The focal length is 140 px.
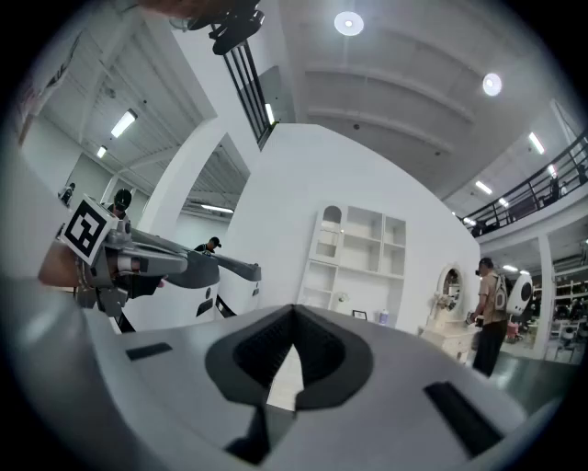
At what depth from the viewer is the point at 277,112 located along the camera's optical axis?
337.0 centimetres

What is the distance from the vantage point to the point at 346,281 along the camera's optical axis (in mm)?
1401

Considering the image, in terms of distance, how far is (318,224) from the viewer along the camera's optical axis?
1.348 meters

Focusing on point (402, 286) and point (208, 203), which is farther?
point (208, 203)

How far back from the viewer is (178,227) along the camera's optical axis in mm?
5236

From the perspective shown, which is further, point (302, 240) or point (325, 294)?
point (302, 240)

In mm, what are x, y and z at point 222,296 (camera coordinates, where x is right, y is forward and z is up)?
(-538, 897, -442)

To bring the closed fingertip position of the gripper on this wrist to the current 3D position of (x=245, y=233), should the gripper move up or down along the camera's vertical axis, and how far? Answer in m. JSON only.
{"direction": "up", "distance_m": 0.094}

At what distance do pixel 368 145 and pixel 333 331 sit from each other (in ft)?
17.415

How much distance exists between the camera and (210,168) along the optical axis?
2.430 meters

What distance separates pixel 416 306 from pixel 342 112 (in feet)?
18.706

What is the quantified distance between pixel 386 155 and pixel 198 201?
262.36 inches

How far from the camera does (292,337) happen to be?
0.100 meters

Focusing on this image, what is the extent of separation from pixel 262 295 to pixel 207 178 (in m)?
2.979

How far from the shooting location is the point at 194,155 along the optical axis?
101.4 cm

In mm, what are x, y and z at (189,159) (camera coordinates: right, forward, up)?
(-973, 982, 703)

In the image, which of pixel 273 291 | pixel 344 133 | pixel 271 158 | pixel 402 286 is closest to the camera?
pixel 402 286

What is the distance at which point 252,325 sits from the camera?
74 mm

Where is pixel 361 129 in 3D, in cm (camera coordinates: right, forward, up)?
(226.1, 381.0, 370.9)

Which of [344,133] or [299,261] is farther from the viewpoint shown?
[344,133]

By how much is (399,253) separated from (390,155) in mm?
4203

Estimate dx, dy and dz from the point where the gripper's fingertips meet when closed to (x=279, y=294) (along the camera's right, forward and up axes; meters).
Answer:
(-0.171, 1.322, -0.582)

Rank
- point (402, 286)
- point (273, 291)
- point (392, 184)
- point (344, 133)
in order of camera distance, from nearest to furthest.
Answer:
point (402, 286) < point (273, 291) < point (392, 184) < point (344, 133)

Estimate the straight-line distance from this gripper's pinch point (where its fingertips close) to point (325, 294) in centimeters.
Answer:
142.0

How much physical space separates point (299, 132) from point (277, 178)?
119.6 centimetres

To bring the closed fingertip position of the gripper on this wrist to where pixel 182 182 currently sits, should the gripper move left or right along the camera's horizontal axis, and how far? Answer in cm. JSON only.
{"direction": "left", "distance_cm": 100.6}

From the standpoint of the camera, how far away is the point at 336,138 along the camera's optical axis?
81.18 inches
